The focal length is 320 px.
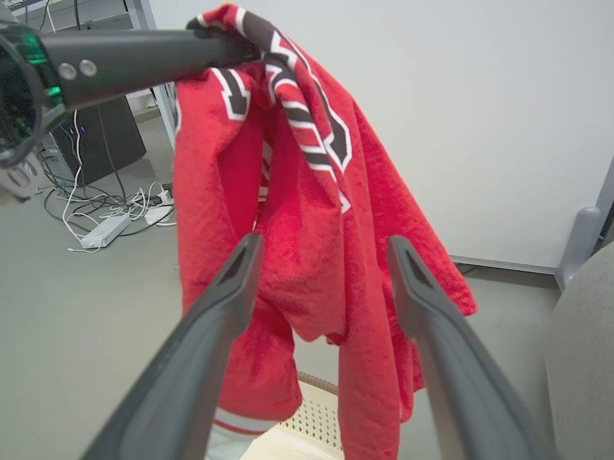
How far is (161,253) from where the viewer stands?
1.064 meters

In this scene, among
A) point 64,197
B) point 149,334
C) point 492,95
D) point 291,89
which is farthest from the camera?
point 64,197

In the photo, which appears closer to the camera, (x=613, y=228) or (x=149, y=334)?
(x=613, y=228)

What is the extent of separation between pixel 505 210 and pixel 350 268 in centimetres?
65.4

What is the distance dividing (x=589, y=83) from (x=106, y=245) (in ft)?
4.632

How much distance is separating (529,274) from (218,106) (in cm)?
89.8

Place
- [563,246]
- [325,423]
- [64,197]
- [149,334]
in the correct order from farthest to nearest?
[64,197] → [149,334] → [563,246] → [325,423]

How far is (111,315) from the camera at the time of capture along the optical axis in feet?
2.758

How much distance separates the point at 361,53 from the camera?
1.920ft

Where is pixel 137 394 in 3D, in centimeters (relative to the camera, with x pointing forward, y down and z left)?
(5.9, 3.1, 3.2)

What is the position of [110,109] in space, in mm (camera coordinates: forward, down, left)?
(1888, -717, 1166)

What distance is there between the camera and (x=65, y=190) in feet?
5.635

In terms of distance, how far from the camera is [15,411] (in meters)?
0.631

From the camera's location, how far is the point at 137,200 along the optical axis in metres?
1.420

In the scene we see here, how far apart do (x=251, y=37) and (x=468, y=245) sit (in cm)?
72.8

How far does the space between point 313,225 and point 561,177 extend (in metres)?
0.664

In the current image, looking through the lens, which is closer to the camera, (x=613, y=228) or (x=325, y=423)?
(x=325, y=423)

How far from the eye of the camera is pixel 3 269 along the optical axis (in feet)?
3.681

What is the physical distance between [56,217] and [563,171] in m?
1.828

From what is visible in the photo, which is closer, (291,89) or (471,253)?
(291,89)

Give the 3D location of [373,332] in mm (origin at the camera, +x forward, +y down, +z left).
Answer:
(128, 42, -27)

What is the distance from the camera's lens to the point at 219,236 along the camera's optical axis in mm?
114

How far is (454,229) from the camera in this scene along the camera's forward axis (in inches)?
27.67
